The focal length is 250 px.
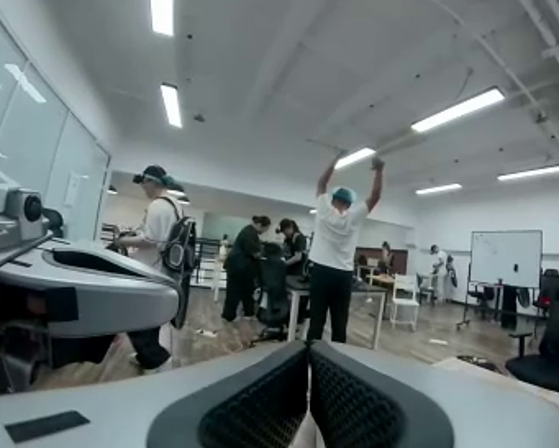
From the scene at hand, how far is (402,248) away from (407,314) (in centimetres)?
236.5

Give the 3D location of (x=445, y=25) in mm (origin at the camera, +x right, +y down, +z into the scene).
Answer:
(1700, -2156, 1832)

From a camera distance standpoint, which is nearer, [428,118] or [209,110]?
[428,118]

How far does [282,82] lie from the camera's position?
365.5 centimetres

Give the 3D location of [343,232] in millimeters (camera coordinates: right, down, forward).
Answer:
(564, 75, 2135)

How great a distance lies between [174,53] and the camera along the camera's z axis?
10.077 feet

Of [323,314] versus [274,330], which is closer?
[323,314]

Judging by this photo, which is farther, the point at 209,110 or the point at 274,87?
the point at 209,110

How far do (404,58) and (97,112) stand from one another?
488.5 cm

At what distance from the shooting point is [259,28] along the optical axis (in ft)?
8.857

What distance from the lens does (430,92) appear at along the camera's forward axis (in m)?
2.887

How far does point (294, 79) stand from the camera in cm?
353.3

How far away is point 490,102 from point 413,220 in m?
4.506

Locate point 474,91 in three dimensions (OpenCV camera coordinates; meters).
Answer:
(2.616, -1.844, 2.486)

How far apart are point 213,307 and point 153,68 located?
3.935 meters

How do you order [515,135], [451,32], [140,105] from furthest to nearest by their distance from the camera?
[140,105]
[515,135]
[451,32]

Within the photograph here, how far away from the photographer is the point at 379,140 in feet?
14.721

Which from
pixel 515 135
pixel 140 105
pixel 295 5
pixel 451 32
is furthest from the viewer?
pixel 140 105

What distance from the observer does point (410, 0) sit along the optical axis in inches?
68.91

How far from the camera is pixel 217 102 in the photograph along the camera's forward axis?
4501 mm

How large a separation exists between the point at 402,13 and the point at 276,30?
1.555m

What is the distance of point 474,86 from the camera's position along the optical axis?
7.894 feet

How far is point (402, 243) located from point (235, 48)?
5.699 metres
